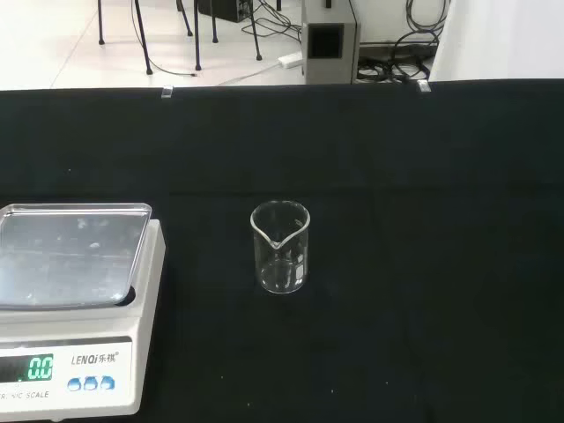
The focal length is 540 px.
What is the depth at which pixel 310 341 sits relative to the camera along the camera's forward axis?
1.968 feet

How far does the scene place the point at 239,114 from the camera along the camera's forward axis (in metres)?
0.96

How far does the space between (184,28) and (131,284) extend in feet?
8.12

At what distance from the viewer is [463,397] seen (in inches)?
21.57

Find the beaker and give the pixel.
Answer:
[279, 248]

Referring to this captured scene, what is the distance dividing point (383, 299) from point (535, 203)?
0.976 ft

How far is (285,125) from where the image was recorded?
36.75 inches

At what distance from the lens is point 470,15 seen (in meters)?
1.59

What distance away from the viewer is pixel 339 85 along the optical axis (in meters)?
1.04

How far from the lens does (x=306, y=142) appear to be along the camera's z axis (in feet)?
2.94

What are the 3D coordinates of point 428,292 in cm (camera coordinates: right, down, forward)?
(17.4, 9.7, 65.2)

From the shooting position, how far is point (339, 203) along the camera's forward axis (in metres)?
0.78

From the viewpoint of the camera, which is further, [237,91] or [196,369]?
[237,91]

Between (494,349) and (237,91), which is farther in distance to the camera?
(237,91)

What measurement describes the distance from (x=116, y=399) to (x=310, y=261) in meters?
0.29

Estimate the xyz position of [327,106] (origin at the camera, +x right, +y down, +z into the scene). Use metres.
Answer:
(0.078, -0.194, 0.981)

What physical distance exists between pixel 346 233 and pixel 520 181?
290 millimetres

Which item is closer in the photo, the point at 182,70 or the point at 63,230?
the point at 63,230
